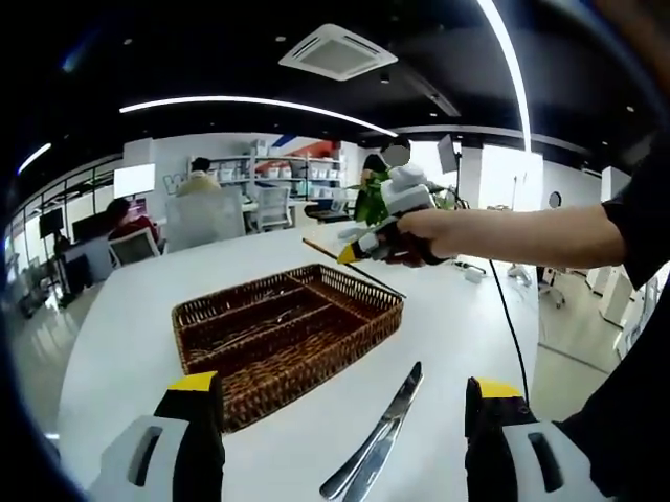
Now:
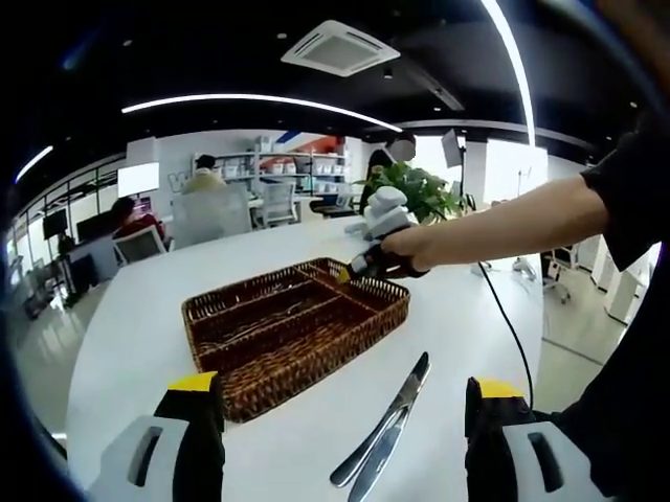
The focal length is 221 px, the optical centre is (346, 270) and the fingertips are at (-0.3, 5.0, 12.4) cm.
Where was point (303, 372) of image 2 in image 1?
[292, 383]
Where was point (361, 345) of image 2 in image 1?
[353, 355]
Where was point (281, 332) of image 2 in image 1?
[270, 340]
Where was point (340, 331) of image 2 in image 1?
[331, 340]
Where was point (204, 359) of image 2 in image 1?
[192, 367]
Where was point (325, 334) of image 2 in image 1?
[315, 343]
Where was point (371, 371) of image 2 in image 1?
[362, 382]
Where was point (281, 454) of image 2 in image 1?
[270, 465]
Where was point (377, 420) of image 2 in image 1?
[368, 433]
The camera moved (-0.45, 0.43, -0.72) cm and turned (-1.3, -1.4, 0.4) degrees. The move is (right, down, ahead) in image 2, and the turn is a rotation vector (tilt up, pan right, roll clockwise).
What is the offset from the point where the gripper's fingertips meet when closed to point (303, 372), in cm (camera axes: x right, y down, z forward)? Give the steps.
Same point in image 1: (292, 383)
Lens distortion: too large to triangulate
Estimated depth ≈ 23.1 cm
Right of the camera ≈ -5.0 cm
Down from the camera ≈ 11.7 cm
Offset = (right, down, depth) - fingertips = (-5.0, 11.7, 23.1) - (-0.3, 5.0, 12.4) = (-4.7, 6.7, 10.7) cm
Between the fingers? no
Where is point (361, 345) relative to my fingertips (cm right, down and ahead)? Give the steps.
Same point in image 1: (353, 355)
Lens distortion: small
Corrected for the turn = (353, 355) rotated by (1.3, 1.4, -0.4) degrees = (359, 349)
Disparity in y = 349 - 345 = 4 px, too small to triangulate
Estimated depth ≈ 30.1 cm
Right of the camera ≈ 2.1 cm
Down from the camera ≈ 10.6 cm
Offset = (right, down, depth) - fingertips = (2.1, 10.6, 30.1) - (-0.3, 5.0, 12.4) = (2.4, 5.6, 17.7) cm
Between the fingers? no
